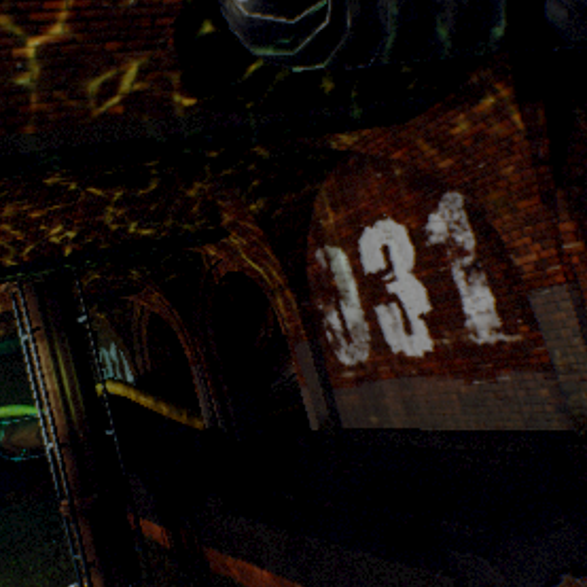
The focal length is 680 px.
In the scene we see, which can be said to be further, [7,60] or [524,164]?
[524,164]

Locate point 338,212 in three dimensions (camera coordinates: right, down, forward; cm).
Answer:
(60, -123, 1058)

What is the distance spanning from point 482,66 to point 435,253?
9.89ft

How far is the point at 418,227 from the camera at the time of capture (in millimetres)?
9227

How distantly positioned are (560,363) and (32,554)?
23.0 metres

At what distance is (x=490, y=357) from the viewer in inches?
342

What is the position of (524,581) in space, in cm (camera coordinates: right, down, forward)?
(177, 229, 582)

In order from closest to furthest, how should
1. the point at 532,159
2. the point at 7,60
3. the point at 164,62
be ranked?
the point at 7,60 < the point at 164,62 < the point at 532,159

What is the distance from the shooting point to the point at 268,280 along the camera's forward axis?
11906mm

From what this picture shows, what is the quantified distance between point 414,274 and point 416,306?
44 centimetres

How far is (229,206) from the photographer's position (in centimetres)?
1032

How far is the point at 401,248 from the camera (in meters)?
9.58

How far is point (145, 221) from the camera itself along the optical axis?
9.81 metres

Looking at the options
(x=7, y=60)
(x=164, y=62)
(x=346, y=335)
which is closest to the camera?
(x=7, y=60)

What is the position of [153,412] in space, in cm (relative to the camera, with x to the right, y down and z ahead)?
(-404, 336, 1886)

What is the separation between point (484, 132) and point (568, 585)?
13.6ft

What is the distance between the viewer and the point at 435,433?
9643 millimetres

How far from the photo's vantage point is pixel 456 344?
9.10 m

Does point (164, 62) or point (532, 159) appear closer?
point (164, 62)

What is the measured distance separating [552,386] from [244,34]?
19.0 ft

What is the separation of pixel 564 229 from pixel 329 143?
264 cm

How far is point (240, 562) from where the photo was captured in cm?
1073
